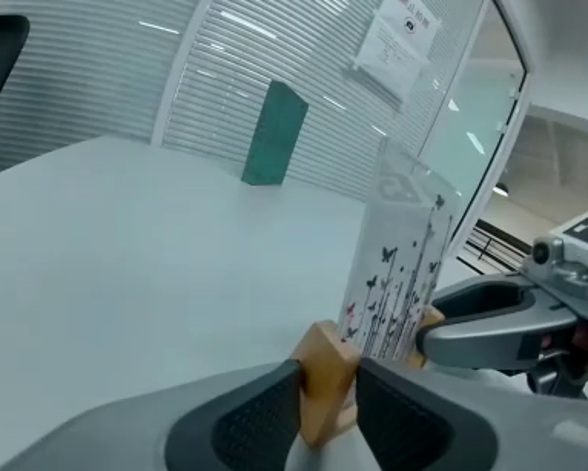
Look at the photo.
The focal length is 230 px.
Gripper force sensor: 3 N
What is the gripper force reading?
The gripper force reading is 3 N.
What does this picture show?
A robot gripper holds a wooden piece beside a clear container with a butterfly pattern on a white table, with a green block and window blinds behind.
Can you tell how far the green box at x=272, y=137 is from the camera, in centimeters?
57.5 cm
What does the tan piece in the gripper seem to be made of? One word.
Wood
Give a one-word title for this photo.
Gripping
